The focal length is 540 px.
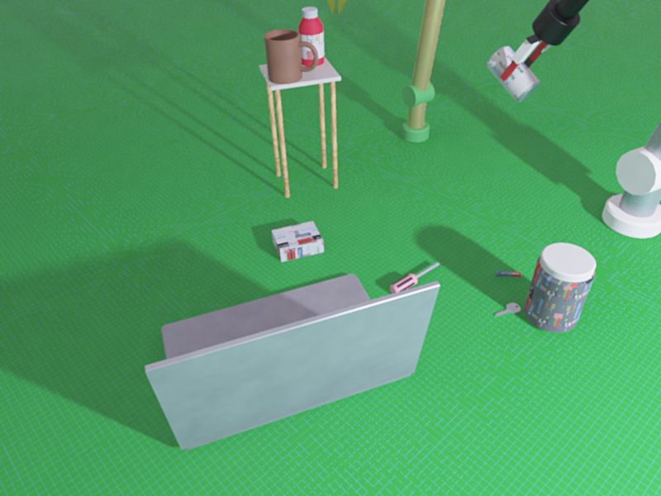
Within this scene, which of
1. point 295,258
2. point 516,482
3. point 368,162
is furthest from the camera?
point 368,162

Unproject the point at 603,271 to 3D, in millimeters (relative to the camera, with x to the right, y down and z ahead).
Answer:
(505, 44, 1004)

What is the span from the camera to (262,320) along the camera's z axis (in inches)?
36.18

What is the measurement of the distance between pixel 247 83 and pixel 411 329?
4.073 ft

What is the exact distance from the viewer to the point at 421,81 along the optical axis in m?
1.298

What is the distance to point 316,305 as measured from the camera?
37.09 inches

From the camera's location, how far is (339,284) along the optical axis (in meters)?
0.980

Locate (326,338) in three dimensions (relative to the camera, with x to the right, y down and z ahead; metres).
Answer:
(-0.005, 0.111, 0.664)

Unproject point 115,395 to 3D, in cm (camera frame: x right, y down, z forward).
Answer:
(-32.7, 22.4, 82.5)

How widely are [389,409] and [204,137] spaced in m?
0.948

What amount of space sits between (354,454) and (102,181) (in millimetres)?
916

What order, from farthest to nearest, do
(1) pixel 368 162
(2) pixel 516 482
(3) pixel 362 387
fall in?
(1) pixel 368 162
(3) pixel 362 387
(2) pixel 516 482

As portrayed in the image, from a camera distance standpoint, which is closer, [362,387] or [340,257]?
[362,387]

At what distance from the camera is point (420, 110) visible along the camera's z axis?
135.2 centimetres

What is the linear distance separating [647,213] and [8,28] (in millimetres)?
2418

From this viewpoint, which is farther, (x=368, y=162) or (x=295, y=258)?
(x=368, y=162)

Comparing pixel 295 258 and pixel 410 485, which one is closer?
pixel 410 485

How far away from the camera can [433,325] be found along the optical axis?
0.915 meters

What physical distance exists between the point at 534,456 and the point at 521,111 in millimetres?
1062

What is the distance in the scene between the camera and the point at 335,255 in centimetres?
106.1

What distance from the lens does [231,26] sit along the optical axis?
7.127 ft

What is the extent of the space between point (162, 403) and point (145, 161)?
871 mm

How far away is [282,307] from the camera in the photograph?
0.941 m
